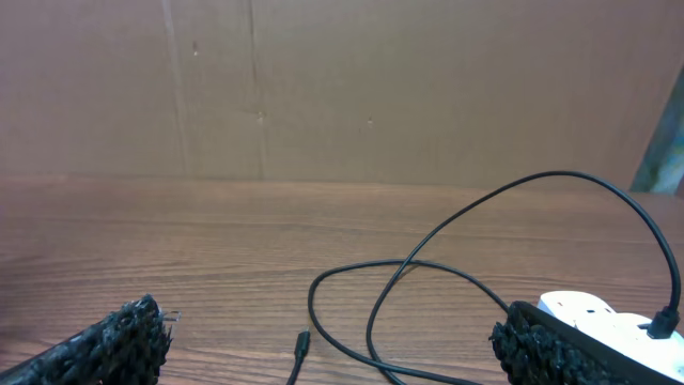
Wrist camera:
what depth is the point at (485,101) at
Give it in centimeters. 57.2 cm
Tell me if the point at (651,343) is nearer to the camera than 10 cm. no
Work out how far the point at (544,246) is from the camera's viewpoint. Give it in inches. 18.0 in
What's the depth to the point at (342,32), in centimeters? 54.4 cm
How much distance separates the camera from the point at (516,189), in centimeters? 61.2 cm
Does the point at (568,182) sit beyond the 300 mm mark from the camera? yes
